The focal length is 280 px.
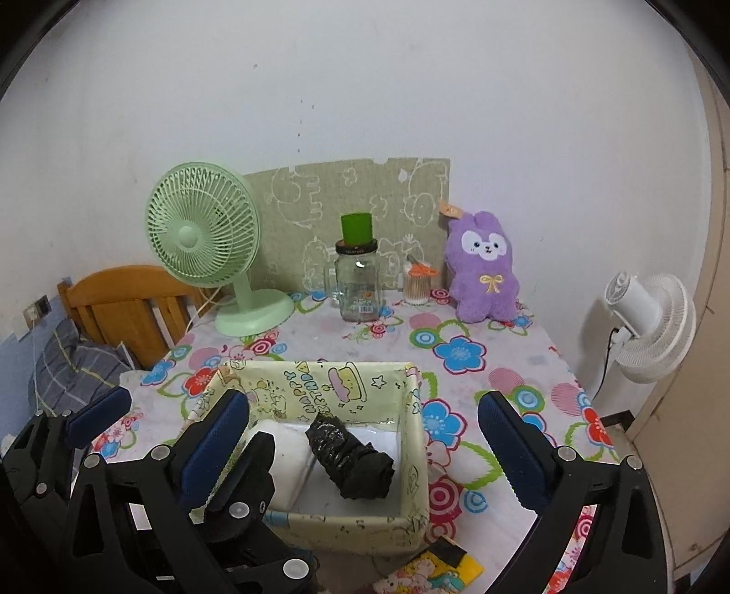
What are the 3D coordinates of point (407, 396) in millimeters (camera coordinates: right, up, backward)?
(37, -70, -227)

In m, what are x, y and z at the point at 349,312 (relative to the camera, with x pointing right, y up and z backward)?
(-0.023, 0.002, -0.497)

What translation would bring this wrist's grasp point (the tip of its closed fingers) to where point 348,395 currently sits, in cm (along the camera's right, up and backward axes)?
(-1.5, -4.4, -13.8)

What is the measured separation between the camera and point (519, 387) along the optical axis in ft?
1.080

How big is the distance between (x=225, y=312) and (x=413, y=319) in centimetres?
37.9

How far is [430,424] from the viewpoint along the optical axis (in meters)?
0.299

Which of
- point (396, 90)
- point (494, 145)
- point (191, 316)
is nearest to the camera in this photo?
point (396, 90)

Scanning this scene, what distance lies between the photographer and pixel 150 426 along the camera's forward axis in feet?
0.958

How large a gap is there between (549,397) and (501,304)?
0.198 metres

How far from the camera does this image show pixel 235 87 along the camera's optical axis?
413mm

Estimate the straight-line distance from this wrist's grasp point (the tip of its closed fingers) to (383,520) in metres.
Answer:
0.083

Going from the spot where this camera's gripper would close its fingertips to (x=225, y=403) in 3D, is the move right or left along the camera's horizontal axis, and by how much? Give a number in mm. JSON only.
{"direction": "left", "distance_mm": 53}

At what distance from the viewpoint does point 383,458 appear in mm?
212

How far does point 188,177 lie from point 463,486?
0.518 metres

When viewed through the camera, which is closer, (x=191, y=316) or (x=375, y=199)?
(x=375, y=199)

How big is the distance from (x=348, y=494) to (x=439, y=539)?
0.088m

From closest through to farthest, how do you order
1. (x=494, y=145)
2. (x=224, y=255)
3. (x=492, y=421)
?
(x=492, y=421)
(x=224, y=255)
(x=494, y=145)

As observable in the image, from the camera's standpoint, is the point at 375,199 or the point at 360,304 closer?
the point at 360,304

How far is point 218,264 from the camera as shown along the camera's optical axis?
389mm

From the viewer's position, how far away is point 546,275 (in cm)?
57.2

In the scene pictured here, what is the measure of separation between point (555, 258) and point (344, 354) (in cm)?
53.9

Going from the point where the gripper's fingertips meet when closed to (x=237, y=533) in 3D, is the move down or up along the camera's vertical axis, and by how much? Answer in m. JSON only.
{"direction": "down", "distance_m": 0.028}

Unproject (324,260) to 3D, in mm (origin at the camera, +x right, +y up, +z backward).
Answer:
(-85, 116, -608)

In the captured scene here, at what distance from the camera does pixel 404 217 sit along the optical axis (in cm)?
54.9

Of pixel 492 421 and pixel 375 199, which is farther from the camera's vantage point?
pixel 375 199

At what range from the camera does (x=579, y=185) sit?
45.6 centimetres

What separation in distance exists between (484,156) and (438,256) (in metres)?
0.241
